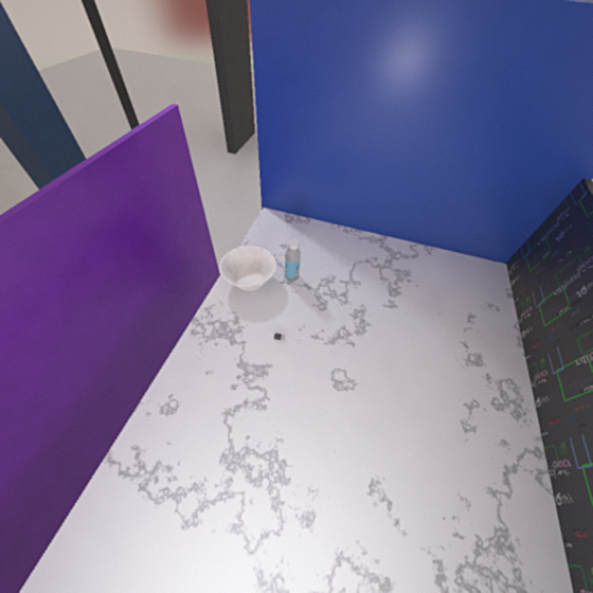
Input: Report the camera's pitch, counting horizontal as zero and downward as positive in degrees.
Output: 53
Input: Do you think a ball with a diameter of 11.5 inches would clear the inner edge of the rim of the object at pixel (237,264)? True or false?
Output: False
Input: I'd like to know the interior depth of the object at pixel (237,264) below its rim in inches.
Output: 2.5
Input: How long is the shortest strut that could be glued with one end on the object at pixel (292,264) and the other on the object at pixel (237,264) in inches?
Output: 1.0
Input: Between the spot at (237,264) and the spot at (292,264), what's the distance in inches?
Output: 6.9
